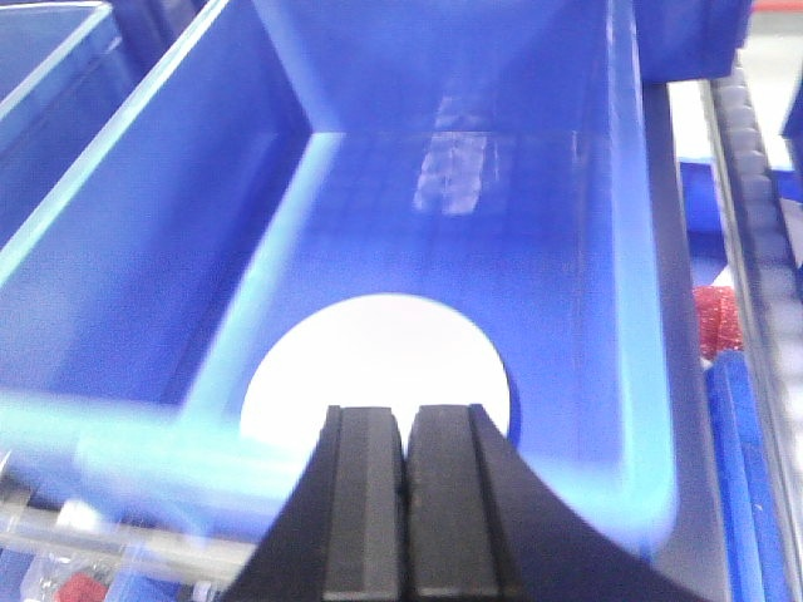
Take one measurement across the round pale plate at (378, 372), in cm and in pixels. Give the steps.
Actual span ≈ 18.0 cm
Endpoints: (248, 391), (499, 355)
Span in pixels = √((499 - 248)² + (391 - 355)²) = 254 px
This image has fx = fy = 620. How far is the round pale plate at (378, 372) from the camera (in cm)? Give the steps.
Distance = focal length × actual span / span in pixels = 620 × 18.0 / 254 = 43.9 cm
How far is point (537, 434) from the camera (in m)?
0.42
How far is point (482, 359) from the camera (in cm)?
43.6
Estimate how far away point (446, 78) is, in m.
0.61
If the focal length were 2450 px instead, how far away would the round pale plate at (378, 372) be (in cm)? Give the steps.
Distance = focal length × actual span / span in pixels = 2450 × 18.0 / 254 = 173.6 cm
